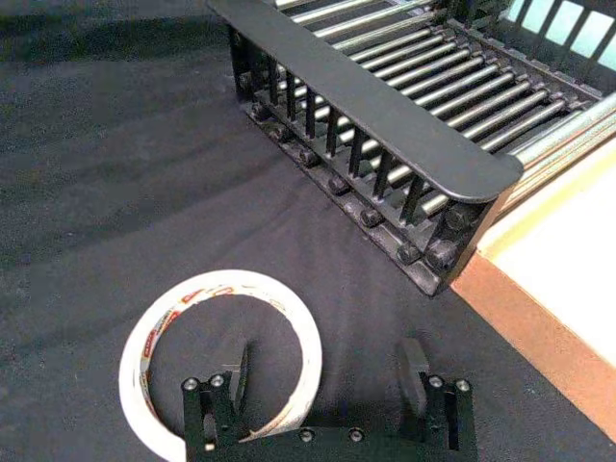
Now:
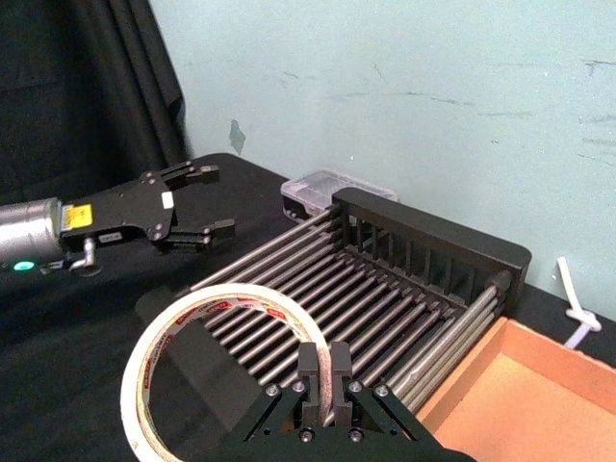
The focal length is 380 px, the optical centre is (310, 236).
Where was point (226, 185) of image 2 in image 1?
out of view
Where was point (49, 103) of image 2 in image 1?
out of view
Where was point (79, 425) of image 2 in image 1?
[128, 152]
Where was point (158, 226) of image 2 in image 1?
out of view
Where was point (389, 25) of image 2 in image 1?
out of view
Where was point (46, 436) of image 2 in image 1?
[91, 156]
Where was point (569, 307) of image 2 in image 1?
out of view
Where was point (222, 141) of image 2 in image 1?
out of view
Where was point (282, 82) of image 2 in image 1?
out of view
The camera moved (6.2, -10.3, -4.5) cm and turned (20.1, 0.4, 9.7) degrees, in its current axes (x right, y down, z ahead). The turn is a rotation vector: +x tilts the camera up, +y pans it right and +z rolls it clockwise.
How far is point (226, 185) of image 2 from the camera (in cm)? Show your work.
Same point in image 1: out of view, so can't triangulate
Depth ≈ 71.1 cm
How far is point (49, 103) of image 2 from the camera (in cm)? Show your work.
Same point in image 1: out of view, so can't triangulate
Depth ≈ 83.4 cm
